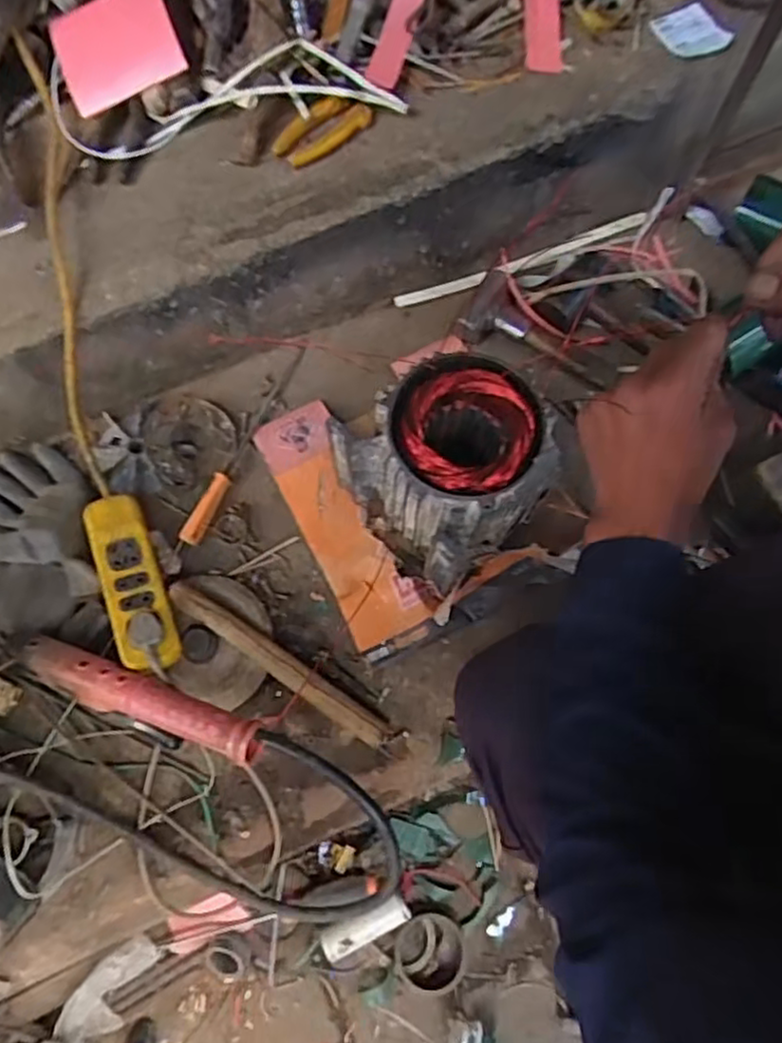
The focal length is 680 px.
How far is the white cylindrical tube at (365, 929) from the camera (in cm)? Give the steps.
Edge pixels: (322, 952), (407, 905)
True size ≈ 10.9 cm
Size in the image = √((407 - 322)² + (952 - 905)²) = 97 px
Distance = focal length × true size / size in the image = 680 × 10.9 / 97 = 76.4 cm
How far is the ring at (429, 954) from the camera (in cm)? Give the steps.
Edge pixels: (429, 911), (429, 996)
True size ≈ 9.6 cm
Size in the image = 996 - 911 = 85 px
Distance = focal length × true size / size in the image = 680 × 9.6 / 85 = 76.8 cm
